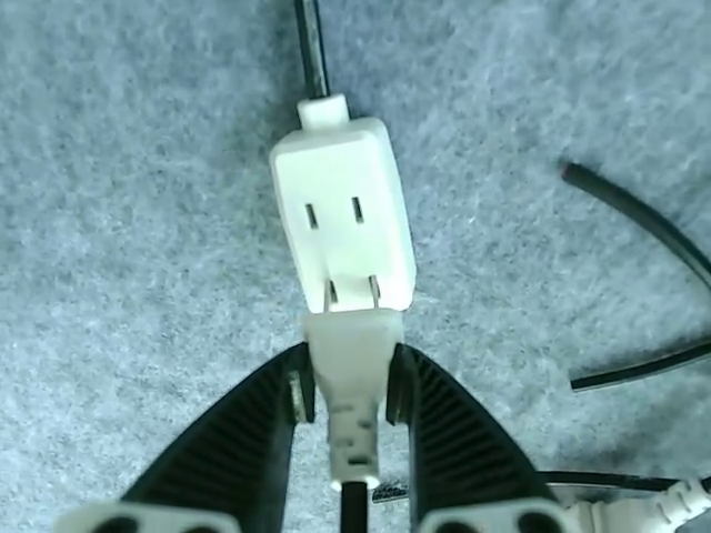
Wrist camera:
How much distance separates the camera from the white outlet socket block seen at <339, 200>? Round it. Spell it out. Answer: thirteen centimetres
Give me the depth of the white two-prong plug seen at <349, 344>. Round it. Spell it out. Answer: twelve centimetres
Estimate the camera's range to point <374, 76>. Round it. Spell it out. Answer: twelve centimetres
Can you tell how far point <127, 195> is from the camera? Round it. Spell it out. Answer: fifteen centimetres
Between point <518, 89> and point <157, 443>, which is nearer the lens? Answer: point <518, 89>
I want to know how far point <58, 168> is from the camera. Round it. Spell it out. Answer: fourteen centimetres
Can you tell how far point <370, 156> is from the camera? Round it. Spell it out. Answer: twelve centimetres
